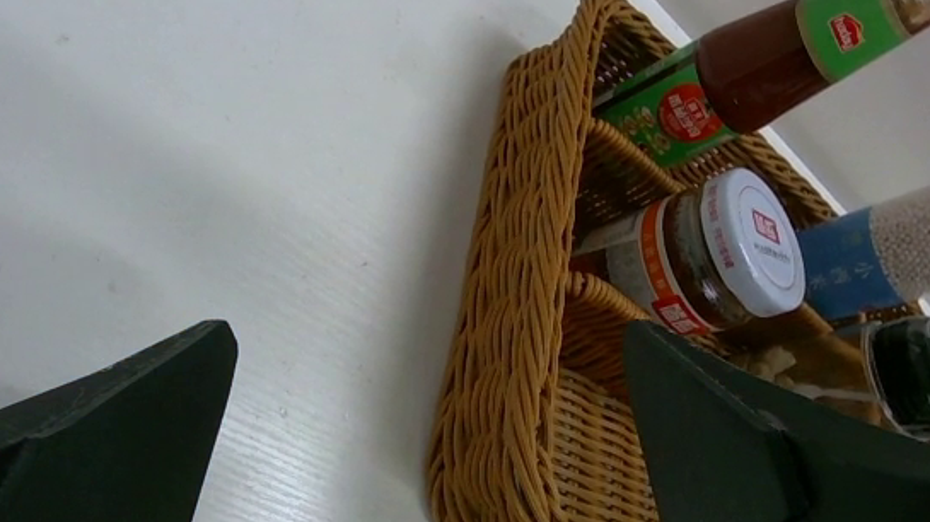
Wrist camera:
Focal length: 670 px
(1) is the red-white-lidded jar left of the jaws
Solution: no
